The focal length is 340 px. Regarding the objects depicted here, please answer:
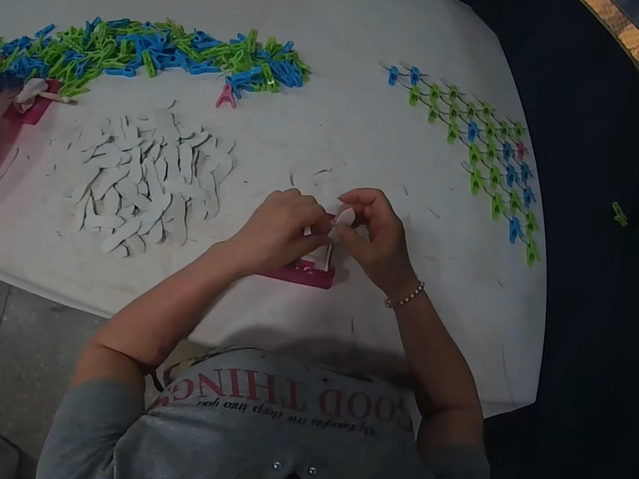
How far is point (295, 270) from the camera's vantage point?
16.29 inches

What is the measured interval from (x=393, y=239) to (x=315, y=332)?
164 millimetres

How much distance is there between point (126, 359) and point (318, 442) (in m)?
0.219

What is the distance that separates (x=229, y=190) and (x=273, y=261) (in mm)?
156

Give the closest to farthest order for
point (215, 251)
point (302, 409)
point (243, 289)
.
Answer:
point (302, 409) < point (215, 251) < point (243, 289)

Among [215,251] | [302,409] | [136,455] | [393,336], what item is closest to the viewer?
[136,455]

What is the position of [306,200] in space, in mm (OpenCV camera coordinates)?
(-14, -44, 380)

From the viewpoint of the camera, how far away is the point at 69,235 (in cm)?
37.8

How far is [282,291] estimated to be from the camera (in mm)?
430

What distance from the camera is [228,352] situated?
11.14 inches

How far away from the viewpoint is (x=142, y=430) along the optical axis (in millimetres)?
191

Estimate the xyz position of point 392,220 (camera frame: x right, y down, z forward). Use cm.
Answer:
(8.1, -2.1, 36.1)

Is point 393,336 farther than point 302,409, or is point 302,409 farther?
point 393,336

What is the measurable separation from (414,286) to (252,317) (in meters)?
0.203

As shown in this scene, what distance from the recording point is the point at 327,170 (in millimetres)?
511

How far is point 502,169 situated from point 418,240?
0.943 ft

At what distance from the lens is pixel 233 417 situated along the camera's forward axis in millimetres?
221

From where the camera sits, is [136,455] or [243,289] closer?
[136,455]

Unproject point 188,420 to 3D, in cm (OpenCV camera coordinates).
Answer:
(-9.3, 13.6, 20.9)

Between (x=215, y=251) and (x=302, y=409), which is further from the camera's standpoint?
(x=215, y=251)

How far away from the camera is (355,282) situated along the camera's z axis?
1.541ft

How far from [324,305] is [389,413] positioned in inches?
7.48

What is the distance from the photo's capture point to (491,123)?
63.7cm
